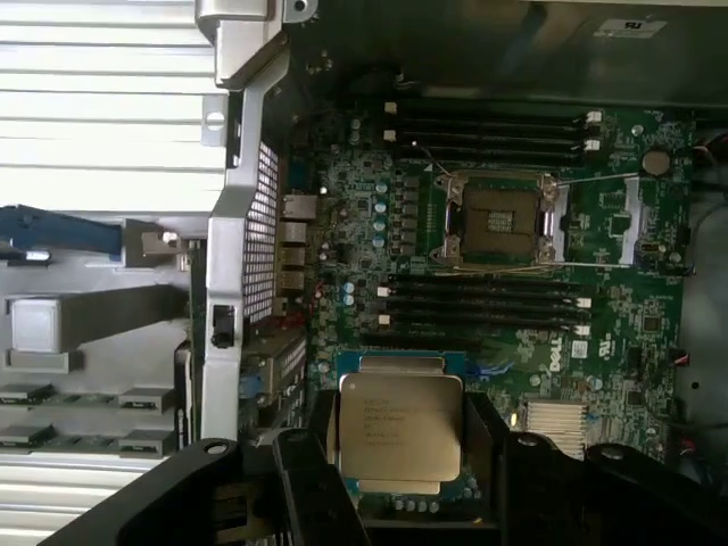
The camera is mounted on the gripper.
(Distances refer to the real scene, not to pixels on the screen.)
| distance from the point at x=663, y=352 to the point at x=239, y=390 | 0.324 meters. |
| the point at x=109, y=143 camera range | 0.376 meters. |
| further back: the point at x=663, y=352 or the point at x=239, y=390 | The point at x=663, y=352. |
